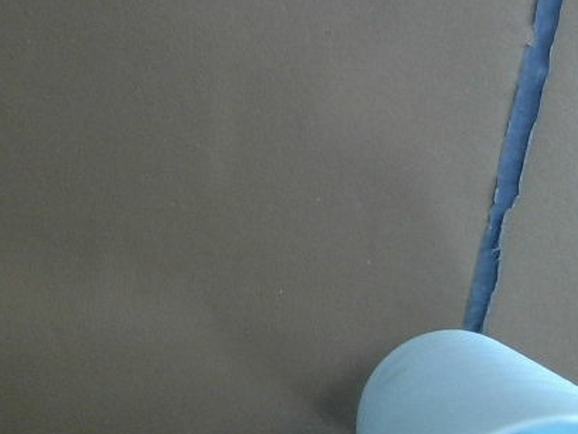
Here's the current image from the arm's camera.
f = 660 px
<question>What's the camera's distance to the spot at (229,197) in cm? Answer in JSON.</question>
<answer>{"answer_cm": 20.7}</answer>
<question>Give the depth of the spot at (400,294) relative to the camera. [cm] Answer in JSON.</question>
<answer>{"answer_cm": 21.8}</answer>
<question>What's the range from the camera to the spot at (175,424) in cm? Answer in JSON.</question>
<answer>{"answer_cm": 21.8}</answer>
<question>What's the z-distance of the spot at (362,28) from the camera in cm? Answer in JSON.</question>
<answer>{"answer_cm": 20.2}</answer>
<question>Let me know whether the spot at (37,91) is farther from the camera than 46 centimetres. Answer in JSON.</question>
<answer>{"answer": false}</answer>
